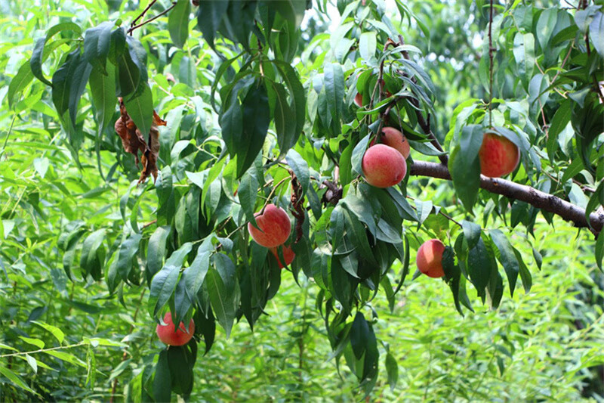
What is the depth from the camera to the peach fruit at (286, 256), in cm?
288.8
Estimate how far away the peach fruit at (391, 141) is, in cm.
270.3
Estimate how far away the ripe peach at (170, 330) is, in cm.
290.2
